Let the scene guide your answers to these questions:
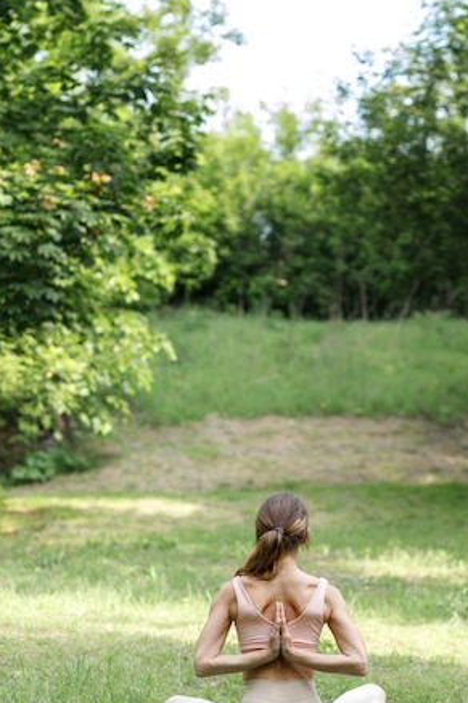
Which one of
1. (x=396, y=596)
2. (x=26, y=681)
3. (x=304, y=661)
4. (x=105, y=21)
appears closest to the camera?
(x=304, y=661)

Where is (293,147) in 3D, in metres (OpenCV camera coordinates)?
(1.80, -6.18, 37.75)

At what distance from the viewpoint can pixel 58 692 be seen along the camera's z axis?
7040mm

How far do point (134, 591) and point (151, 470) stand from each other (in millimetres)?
11833

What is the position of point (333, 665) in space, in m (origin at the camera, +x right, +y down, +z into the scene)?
(0.44, 1.38, 5.40)

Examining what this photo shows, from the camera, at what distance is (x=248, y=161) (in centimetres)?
3564

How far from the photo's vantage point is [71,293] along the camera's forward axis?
45.2 ft

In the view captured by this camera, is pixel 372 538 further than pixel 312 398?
No

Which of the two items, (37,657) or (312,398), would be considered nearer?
(37,657)

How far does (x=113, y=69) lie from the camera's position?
51.1ft

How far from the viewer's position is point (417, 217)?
19448mm

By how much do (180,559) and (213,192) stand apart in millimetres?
19196

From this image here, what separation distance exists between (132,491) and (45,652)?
12919mm

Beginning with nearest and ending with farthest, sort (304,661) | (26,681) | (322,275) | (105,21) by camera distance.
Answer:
(304,661) → (26,681) → (105,21) → (322,275)

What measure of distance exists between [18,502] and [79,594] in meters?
8.76

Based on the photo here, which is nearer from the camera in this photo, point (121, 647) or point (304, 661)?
point (304, 661)

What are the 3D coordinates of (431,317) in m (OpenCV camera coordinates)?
(4.93, -0.84, 30.89)

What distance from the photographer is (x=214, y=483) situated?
22.1 metres

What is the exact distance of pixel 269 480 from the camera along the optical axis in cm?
2245

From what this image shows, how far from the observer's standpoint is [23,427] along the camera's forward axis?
1871cm

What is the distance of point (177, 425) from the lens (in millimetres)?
25345

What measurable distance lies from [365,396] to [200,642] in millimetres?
20955

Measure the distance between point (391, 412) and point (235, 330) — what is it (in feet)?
17.3
